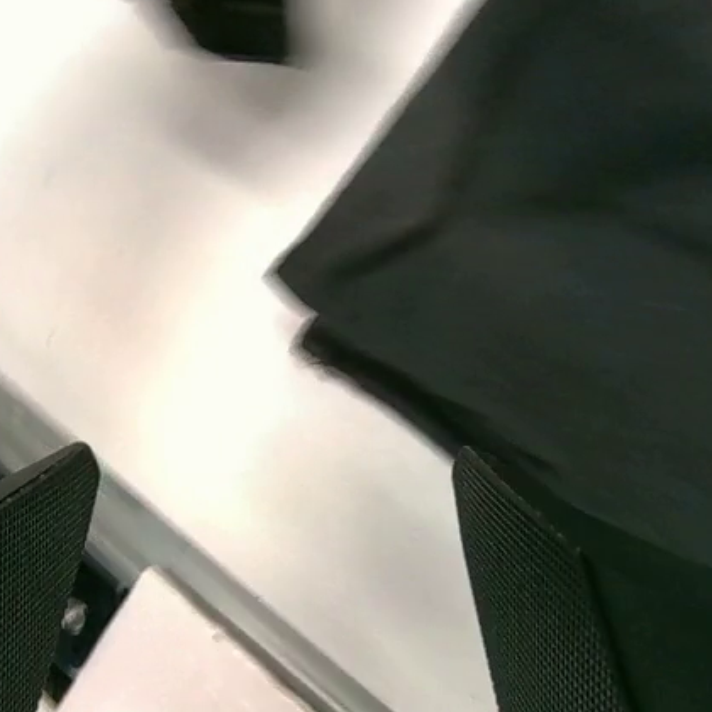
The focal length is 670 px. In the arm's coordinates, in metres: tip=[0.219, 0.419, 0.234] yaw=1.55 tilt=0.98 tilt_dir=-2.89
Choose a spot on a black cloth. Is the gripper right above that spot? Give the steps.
Black cloth: pixel (606, 260)
Going straight down, the gripper lands at: (435, 435)
Gap right in the image ~ 0.079 m
Gap up in the image ~ 0.080 m
Image right, in the arm's axes = (cos(yaw), sin(yaw)) = (cos(1.55), sin(1.55)) = (0.021, 1.000)
Image up, in the arm's axes = (-sin(yaw), cos(yaw)) = (-1.000, 0.021)
Move = gap right * image right + gap up * image up = 0.079 * (0.021, 1.000) + 0.080 * (-1.000, 0.021) = (-0.078, 0.081) m
Goal = tip + move = (0.219, 0.419) + (-0.078, 0.081) = (0.141, 0.500) m
Length of the move = sqrt((-0.078)**2 + 0.081**2) = 0.112 m
Lined up (within 0.02 m)? 0.112 >= 0.02, so no
